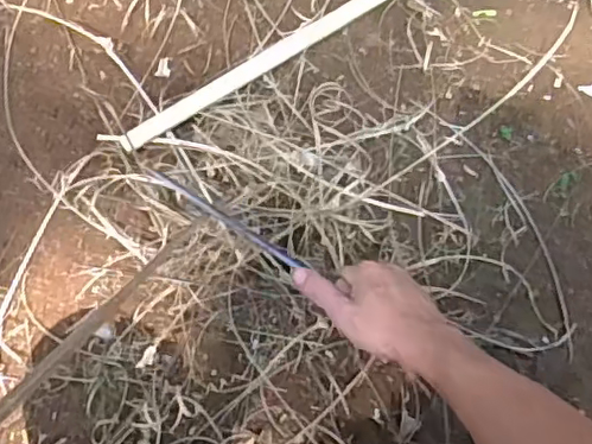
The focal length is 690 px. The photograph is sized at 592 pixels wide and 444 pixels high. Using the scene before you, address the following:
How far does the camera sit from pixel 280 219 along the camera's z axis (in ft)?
2.506

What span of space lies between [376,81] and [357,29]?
0.236 feet

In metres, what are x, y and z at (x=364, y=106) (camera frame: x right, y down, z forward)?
(0.083, -0.141, 0.819)

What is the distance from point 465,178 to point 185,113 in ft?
1.097

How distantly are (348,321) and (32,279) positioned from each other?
1.211 feet

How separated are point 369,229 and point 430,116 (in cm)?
16.1

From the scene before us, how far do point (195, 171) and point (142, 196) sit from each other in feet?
0.213

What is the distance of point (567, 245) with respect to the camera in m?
0.788

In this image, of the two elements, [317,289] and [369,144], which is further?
[369,144]

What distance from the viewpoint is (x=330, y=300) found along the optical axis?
61.4cm

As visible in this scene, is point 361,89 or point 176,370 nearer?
point 176,370

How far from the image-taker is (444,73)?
2.675 feet

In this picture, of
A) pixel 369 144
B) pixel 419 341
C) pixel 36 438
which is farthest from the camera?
pixel 369 144

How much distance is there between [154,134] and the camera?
784 mm

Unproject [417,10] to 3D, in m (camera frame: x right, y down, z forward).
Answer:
(0.149, -0.262, 0.824)

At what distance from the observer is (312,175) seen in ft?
2.544

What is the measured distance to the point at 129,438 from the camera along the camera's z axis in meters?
0.719

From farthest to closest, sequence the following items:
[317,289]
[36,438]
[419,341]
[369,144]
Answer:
[369,144] > [36,438] > [317,289] > [419,341]

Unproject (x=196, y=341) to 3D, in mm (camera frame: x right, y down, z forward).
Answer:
(-104, 123, 732)

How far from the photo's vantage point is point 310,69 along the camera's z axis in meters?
0.820

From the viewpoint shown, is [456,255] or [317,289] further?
[456,255]

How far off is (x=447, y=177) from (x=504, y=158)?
2.96 inches

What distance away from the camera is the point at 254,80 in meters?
0.809
